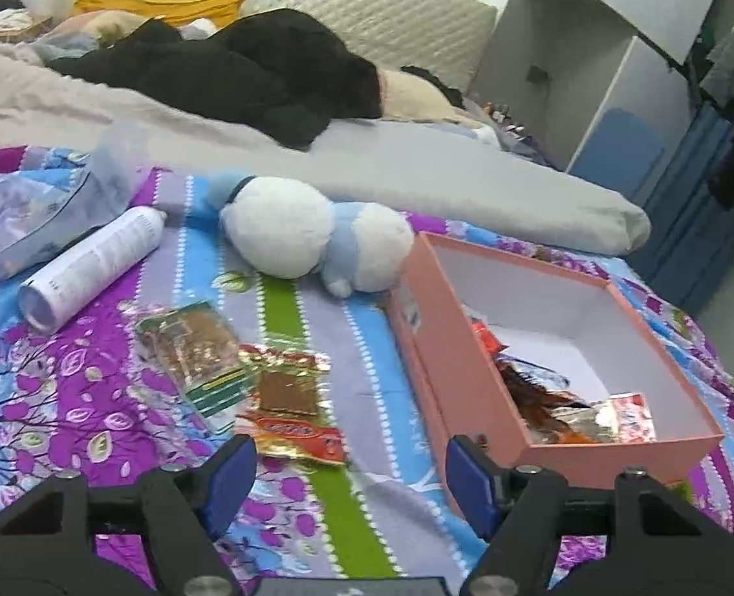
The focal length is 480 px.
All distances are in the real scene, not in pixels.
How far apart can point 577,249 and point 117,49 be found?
107.3 centimetres

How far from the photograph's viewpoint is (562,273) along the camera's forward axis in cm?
63.9

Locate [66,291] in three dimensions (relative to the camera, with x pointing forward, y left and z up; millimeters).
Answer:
(387, 277, 10)

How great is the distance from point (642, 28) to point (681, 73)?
0.43 m

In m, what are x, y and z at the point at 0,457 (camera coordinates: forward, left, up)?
(0.269, 0.272, -0.114)

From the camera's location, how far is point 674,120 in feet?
6.72

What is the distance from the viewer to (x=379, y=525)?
0.36 m

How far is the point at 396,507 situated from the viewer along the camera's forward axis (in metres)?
0.38

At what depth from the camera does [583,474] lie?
37.0 cm

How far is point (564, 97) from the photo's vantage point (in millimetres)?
2079

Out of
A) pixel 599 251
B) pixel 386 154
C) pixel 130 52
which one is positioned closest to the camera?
pixel 130 52

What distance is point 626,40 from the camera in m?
1.71

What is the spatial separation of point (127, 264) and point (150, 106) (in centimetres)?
33.5

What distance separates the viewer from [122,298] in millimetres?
462

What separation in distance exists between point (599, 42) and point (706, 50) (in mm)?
651

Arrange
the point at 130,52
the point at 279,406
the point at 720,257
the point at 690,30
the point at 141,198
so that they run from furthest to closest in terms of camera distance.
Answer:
1. the point at 720,257
2. the point at 690,30
3. the point at 130,52
4. the point at 141,198
5. the point at 279,406

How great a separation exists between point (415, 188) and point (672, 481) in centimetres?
59.6

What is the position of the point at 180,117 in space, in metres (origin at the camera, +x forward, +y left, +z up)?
(0.684, 0.289, 0.286)

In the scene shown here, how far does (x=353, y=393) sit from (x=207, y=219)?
0.30 m

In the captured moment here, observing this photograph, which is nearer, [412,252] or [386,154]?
[412,252]

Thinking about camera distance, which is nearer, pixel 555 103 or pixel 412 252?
pixel 412 252

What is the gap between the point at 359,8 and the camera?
1.74 meters

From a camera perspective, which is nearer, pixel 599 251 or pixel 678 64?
pixel 599 251
